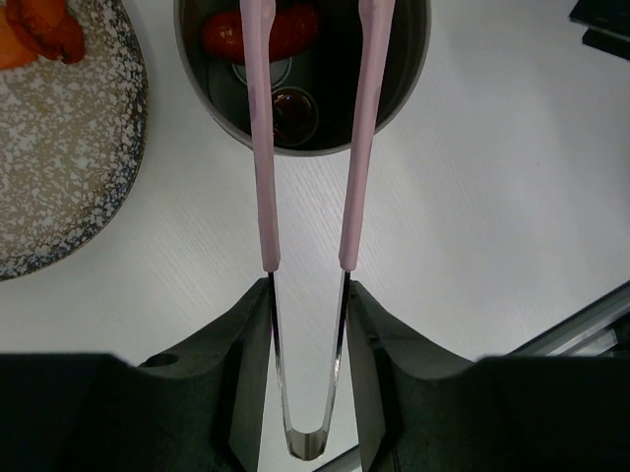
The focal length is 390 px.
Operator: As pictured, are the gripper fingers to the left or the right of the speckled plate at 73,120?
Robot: right
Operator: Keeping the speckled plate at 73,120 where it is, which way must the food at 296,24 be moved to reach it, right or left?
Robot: left
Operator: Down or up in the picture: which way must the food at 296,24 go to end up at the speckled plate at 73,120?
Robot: down
